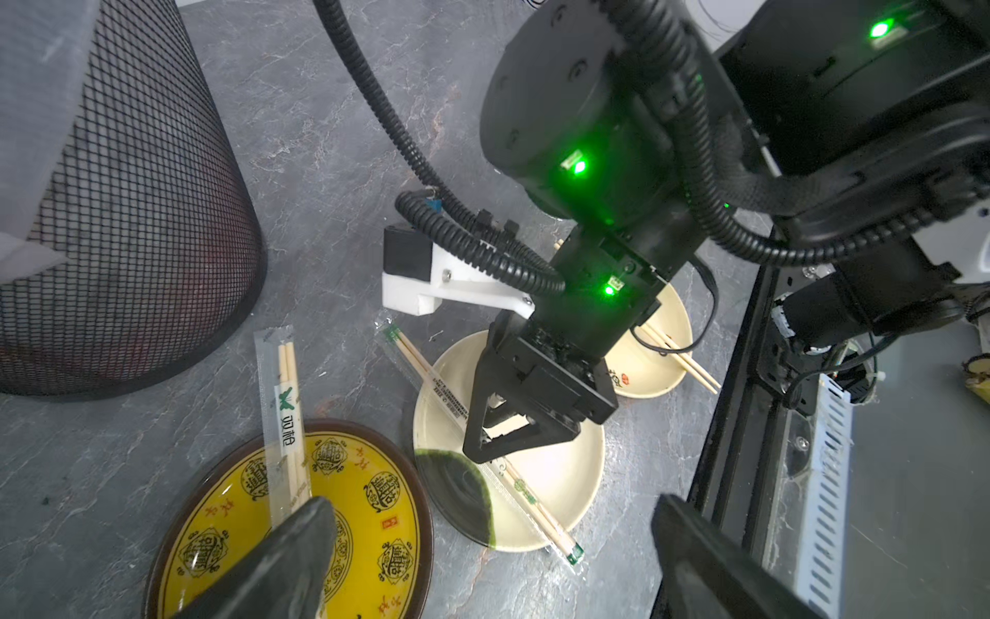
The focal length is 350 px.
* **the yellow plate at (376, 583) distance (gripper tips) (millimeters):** 177
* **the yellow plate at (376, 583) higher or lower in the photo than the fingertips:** lower
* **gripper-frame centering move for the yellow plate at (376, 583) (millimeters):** left: 72, down: 150
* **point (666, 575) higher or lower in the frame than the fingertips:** lower
